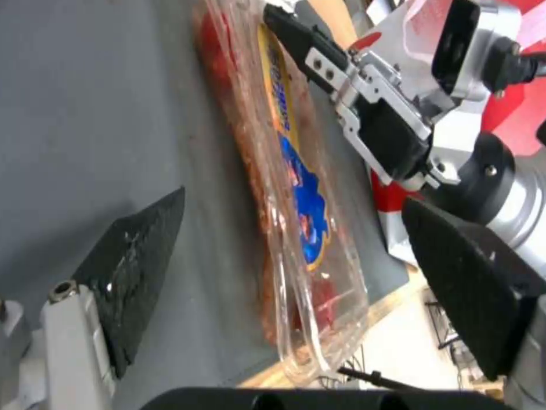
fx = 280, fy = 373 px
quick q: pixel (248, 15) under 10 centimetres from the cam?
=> no
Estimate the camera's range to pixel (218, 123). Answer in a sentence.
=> It's roughly 20.0 centimetres from the lens.
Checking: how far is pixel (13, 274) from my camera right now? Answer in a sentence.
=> The camera is 9.2 centimetres from pixel (13, 274).
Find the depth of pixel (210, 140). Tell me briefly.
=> Around 18.8 centimetres.
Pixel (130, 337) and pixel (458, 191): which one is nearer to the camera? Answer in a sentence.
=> Pixel (130, 337) is closer to the camera.
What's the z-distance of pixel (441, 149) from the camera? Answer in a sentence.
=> That's 19.4 centimetres.
